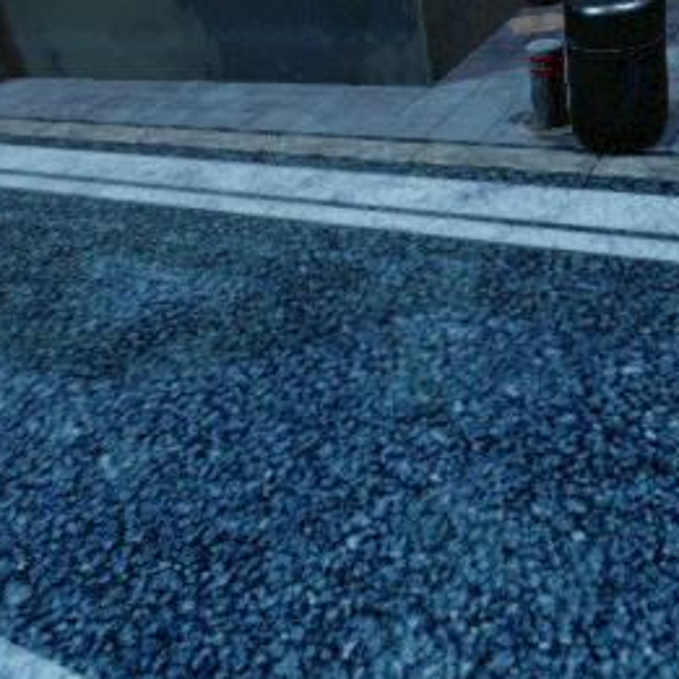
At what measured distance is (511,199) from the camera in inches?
188

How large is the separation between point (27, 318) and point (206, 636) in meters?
2.59

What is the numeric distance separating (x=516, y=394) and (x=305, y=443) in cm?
89

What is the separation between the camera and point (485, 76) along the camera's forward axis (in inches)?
251

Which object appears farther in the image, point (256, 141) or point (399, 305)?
point (256, 141)

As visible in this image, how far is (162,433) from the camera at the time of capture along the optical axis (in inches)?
148

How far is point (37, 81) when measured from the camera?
881 centimetres

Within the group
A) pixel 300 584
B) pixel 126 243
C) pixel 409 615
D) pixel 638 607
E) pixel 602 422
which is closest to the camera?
pixel 638 607

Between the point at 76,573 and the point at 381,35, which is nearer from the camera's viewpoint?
the point at 76,573

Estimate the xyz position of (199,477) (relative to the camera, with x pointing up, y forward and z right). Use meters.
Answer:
(-0.53, 3.49, -0.54)

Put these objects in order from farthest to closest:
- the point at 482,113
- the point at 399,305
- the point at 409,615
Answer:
the point at 482,113, the point at 399,305, the point at 409,615

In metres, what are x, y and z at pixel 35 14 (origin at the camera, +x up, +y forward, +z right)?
(3.28, 8.36, -3.00)

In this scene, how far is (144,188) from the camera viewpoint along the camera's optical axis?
19.8ft

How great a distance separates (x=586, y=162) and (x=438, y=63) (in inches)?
80.4

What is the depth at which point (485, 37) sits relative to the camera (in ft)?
23.3

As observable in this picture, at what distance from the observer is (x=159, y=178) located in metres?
6.13

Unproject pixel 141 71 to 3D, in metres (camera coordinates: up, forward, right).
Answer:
(2.63, 8.05, -1.88)

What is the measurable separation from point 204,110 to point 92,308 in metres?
2.86

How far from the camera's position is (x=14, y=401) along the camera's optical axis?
421 cm

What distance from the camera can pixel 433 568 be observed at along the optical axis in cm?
287

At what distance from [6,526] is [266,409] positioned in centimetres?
109

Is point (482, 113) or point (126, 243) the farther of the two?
point (482, 113)

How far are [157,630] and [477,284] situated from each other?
214 centimetres
